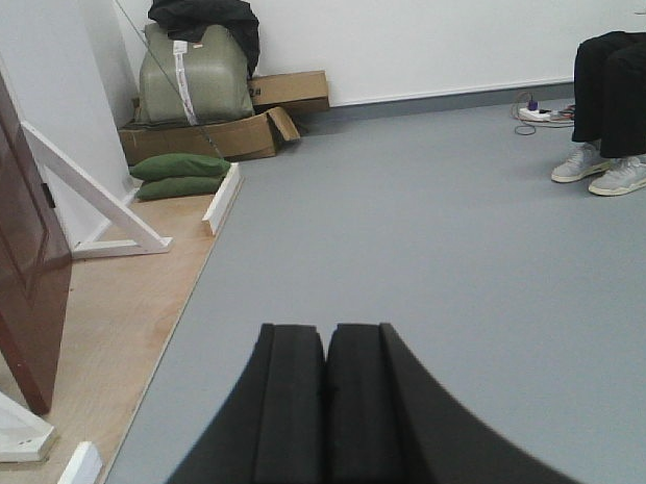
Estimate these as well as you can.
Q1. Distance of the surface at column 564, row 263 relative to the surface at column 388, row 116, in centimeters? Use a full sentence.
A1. The Euclidean distance from the surface at column 388, row 116 to the surface at column 564, row 263 measures 195.0 cm.

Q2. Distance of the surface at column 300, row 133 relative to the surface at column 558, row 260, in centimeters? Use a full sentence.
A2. The Euclidean distance from the surface at column 558, row 260 to the surface at column 300, row 133 measures 198.6 cm.

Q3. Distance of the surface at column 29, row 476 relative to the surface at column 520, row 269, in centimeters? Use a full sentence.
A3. The Euclidean distance from the surface at column 520, row 269 to the surface at column 29, row 476 measures 149.3 cm.

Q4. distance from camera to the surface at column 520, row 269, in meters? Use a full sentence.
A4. Relative to the camera, the surface at column 520, row 269 sits at a depth of 1.729 m.

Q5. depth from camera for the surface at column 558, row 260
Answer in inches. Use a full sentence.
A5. From where the picture was taken, the surface at column 558, row 260 is about 68.7 in away.

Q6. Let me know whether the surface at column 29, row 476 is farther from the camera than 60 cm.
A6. yep

